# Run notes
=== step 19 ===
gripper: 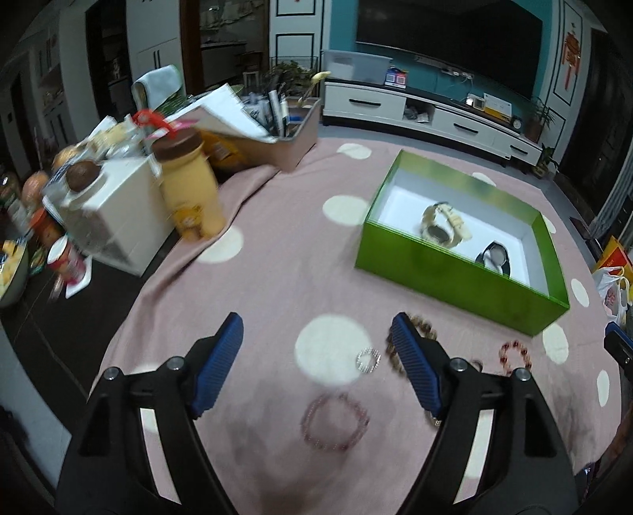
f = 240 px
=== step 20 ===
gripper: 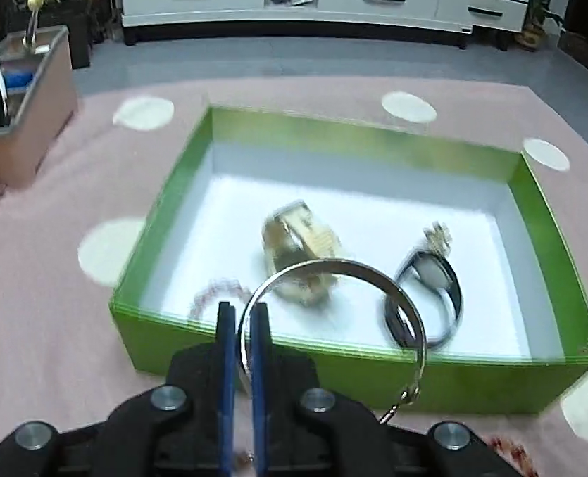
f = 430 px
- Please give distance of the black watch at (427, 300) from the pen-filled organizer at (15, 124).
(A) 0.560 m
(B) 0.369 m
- (B)
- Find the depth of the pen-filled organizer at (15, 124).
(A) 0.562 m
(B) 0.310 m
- (B)
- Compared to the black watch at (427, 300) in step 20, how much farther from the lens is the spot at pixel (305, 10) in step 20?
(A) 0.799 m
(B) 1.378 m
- (B)
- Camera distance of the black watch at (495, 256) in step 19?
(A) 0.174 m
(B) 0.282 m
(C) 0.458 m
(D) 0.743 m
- (B)
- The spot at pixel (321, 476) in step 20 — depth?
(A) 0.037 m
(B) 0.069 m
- (B)
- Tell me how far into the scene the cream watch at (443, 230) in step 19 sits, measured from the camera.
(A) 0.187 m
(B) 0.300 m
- (B)
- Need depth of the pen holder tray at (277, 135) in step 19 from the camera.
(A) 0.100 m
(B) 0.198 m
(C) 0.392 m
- (C)
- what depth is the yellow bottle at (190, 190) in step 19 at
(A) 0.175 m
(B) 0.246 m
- (B)
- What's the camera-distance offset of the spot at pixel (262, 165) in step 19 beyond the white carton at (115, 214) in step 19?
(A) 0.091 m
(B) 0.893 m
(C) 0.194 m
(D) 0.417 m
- (C)
